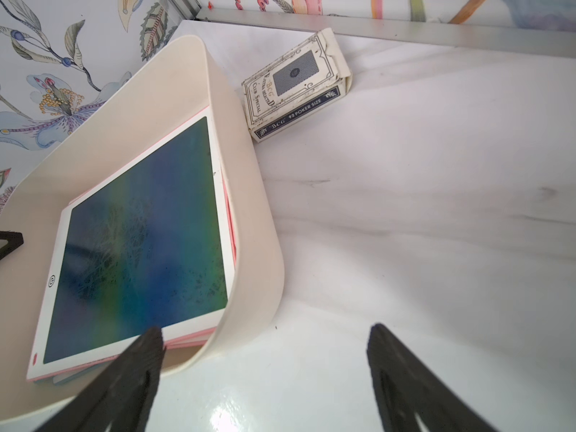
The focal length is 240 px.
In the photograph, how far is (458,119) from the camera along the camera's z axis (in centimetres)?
17.2

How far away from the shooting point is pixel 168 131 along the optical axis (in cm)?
25.0

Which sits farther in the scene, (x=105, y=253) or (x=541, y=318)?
(x=105, y=253)

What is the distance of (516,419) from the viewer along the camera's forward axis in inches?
4.78

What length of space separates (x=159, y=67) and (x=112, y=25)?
0.282 metres

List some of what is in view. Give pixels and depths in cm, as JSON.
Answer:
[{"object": "card deck box", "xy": [296, 86], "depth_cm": 21.4}, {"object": "blue-green screen", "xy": [139, 239], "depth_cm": 21.5}]

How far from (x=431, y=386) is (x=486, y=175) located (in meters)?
0.130

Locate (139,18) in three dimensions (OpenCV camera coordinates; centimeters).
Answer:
(-25.7, -31.7, 37.9)

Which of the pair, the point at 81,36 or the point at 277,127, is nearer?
the point at 277,127

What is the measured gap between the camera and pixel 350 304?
164 millimetres

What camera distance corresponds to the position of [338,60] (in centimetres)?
20.3

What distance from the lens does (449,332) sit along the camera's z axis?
14.1 cm

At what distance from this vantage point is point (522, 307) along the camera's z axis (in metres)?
0.134

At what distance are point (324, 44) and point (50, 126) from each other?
1.488ft

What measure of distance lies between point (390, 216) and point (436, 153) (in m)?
0.049

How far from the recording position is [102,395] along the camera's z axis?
0.218ft

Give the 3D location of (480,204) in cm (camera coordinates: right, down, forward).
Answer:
(11.0, -0.7, 15.3)

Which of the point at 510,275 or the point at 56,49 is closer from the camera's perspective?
the point at 510,275
